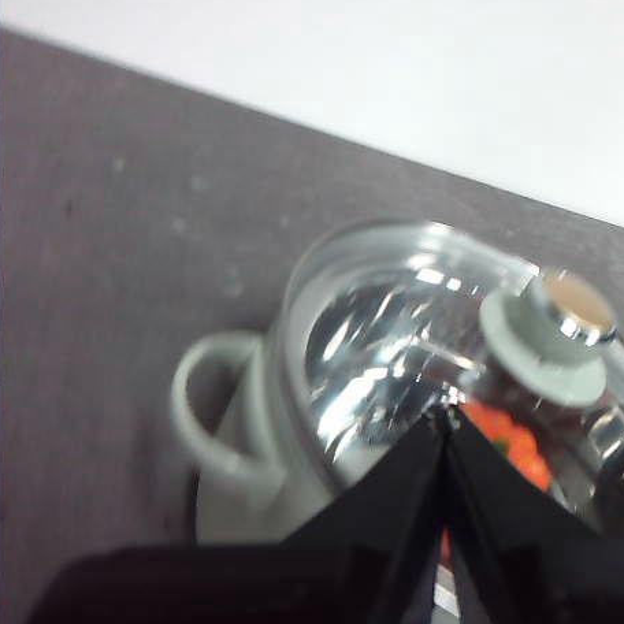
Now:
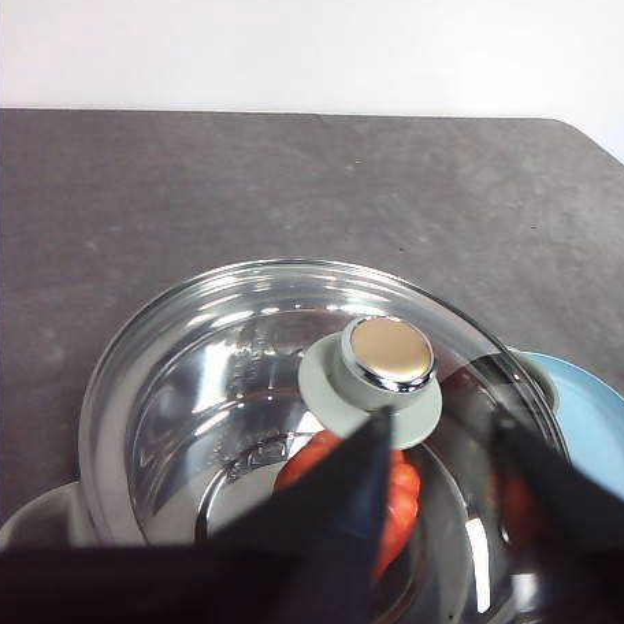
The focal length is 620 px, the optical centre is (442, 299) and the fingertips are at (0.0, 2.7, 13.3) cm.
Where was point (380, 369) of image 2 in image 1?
[565, 308]
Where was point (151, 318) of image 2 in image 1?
[354, 237]
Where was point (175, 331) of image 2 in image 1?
[371, 265]
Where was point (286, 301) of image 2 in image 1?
[468, 280]
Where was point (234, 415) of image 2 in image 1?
[389, 380]
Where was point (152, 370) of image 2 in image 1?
[347, 281]
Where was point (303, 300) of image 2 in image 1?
[481, 284]
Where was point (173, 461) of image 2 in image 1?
[333, 383]
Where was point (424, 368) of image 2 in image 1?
[602, 330]
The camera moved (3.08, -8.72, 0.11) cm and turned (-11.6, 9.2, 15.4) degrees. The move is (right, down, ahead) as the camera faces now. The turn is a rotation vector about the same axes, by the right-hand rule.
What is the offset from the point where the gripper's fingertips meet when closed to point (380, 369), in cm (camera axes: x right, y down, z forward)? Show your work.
Same point in image 1: (565, 308)
Lens distortion: small
With the camera's turn undone = (565, 308) rotated by (11.6, -9.2, -15.4) degrees = (447, 163)
Shift in y = 163 - 369 = -206 px
Pixels from centre = 163 - 299 = -136 px
Depth = (focal length * move down - pixels from centre * move ahead) / shift = (620 * (-8.72) - (-136) * 0.11) / (-206) = (-5406.4 - (-14.96)) / (-206) = -5391.44 / (-206) = 26.2 cm
Right of the camera = (x - centre x) * depth / focal length = (380 - 442) * 26.2 / 620 = -2.6 cm
Down from the camera = (y - centre y) * depth / focal length = (369 - 299) * 26.2 / 620 = 3.0 cm
Offset = (right, down, depth) - fingertips = (-2.6, 3.0, 26.2) - (0.0, 2.7, 13.3) = (-2.6, 0.3, 12.9) cm
Would closing now pinch that exact spot? no
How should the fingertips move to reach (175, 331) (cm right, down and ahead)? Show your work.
Same point in image 1: (371, 265)
Lens distortion: small
With the camera's turn undone = (371, 265) rotated by (11.6, -9.2, -15.4) degrees = (240, 170)
Shift in y = 170 - 331 = -161 px
Pixels from centre = 170 - 299 = -129 px
Depth = (focal length * move down - pixels from centre * move ahead) / shift = (620 * (-8.72) - (-129) * 0.11) / (-161) = (-5406.4 - (-14.19)) / (-161) = -5392.21 / (-161) = 33.5 cm
Right of the camera = (x - centre x) * depth / focal length = (175 - 442) * 33.5 / 620 = -14.4 cm
Down from the camera = (y - centre y) * depth / focal length = (331 - 299) * 33.5 / 620 = 1.7 cm
Offset = (right, down, depth) - fingertips = (-14.4, 1.7, 33.5) - (0.0, 2.7, 13.3) = (-14.4, -1.0, 20.2) cm
Would closing now pinch that exact spot? no
